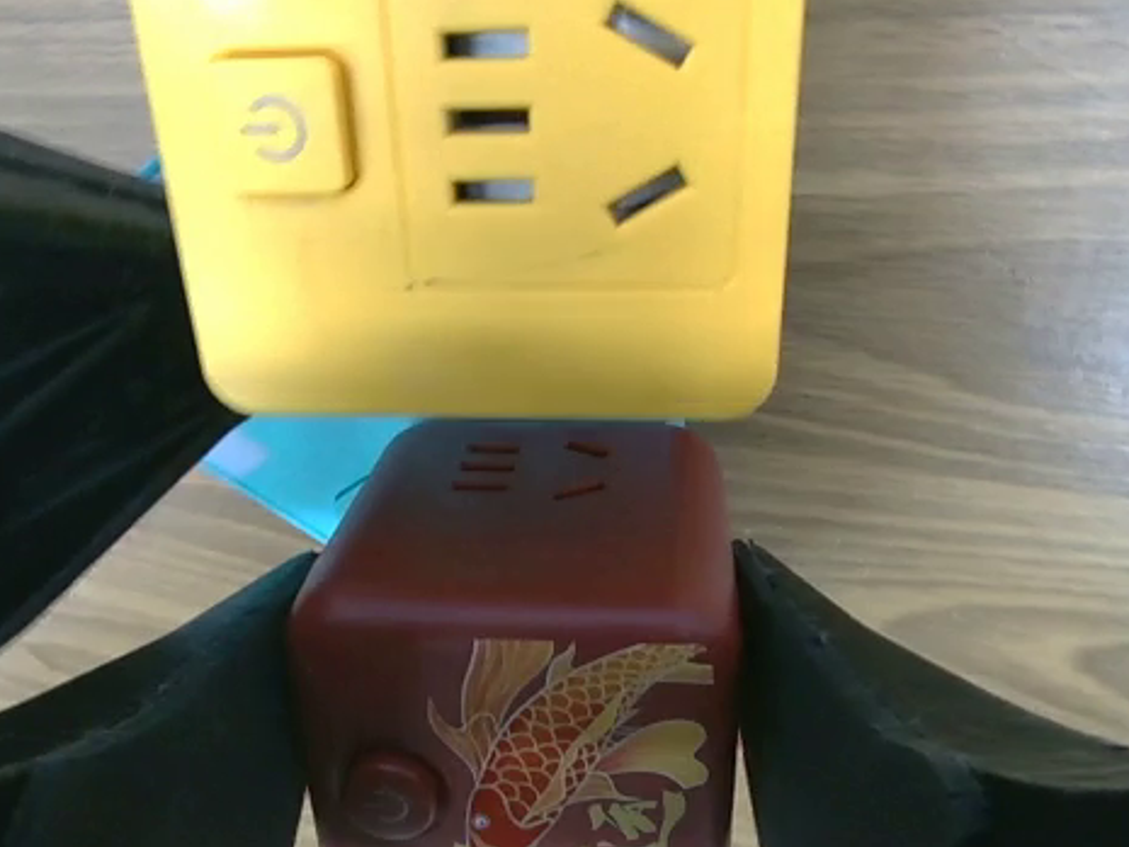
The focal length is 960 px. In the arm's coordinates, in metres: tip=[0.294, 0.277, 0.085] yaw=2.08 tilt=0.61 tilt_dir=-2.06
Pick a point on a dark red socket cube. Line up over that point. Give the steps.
Dark red socket cube: at (511, 697)
Spot straight below the gripper: (529, 572)
Gap right in the picture ≈ 0.013 m
Gap up in the picture ≈ 0.005 m (as if seen from straight overhead; perspective puts the point's pixel below the landing spot)
Picture right, in the arm's axes = (cos(yaw), sin(yaw)) = (cos(2.08), sin(2.08)) = (-0.487, 0.873)
Picture up, in the arm's axes = (-sin(yaw), cos(yaw)) = (-0.873, -0.487)
Move = gap right × picture right + gap up × picture up = 0.013 × (-0.487, 0.873) + 0.005 × (-0.873, -0.487) = (-0.011, 0.009) m
Target = tip + move = (0.294, 0.277) + (-0.011, 0.009) = (0.283, 0.286) m
Distance to move = √((-0.011)² + 0.009²) = 0.014 m
Lined up already (within 0.02 m)? 0.014 < 0.02, so yes
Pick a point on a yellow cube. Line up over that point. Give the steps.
Yellow cube: at (474, 127)
Spot straight below the gripper: (529, 572)
Gap right in the picture ≈ 0.012 m (as if seen from straight overhead; perspective puts the point's pixel left of the landing spot)
Gap up in the picture ≈ 0.067 m
Picture right, in the arm's axes = (cos(yaw), sin(yaw)) = (cos(2.08), sin(2.08)) = (-0.487, 0.873)
Picture up, in the arm's axes = (-sin(yaw), cos(yaw)) = (-0.873, -0.487)
Move = gap right × picture right + gap up × picture up = 0.012 × (-0.487, 0.873) + 0.067 × (-0.873, -0.487) = (-0.064, -0.022) m
Target = tip + move = (0.294, 0.277) + (-0.064, -0.022) = (0.230, 0.255) m
Distance to move = √((-0.064)² + (-0.022)²) = 0.068 m
Lined up already (within 0.02 m)? 0.068 ≥ 0.02, so no
